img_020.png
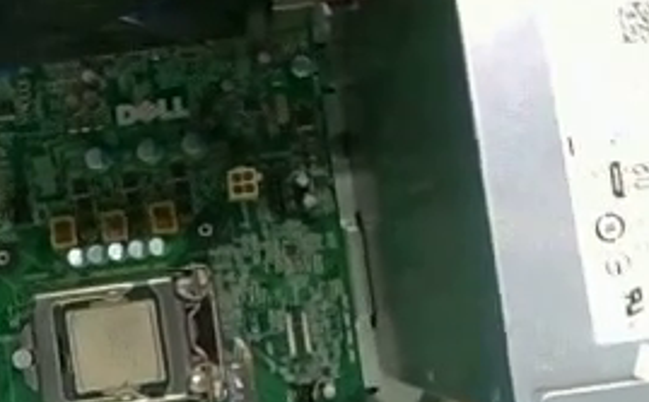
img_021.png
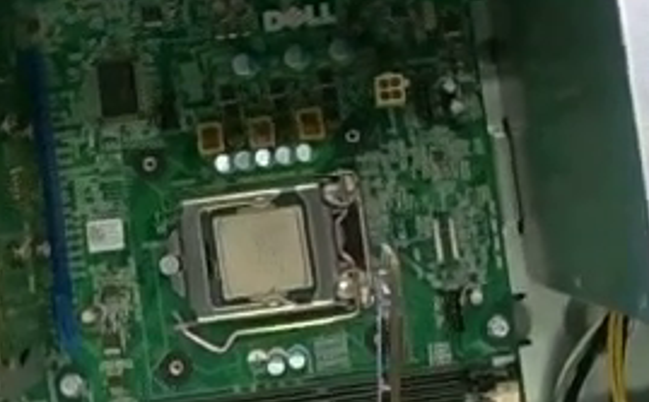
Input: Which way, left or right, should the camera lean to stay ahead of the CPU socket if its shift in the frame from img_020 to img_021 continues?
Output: Right
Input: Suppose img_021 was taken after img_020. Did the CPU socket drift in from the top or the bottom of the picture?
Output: The bottom
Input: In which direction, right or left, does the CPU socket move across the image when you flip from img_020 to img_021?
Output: Right
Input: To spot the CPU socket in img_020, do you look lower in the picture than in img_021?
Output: Yes
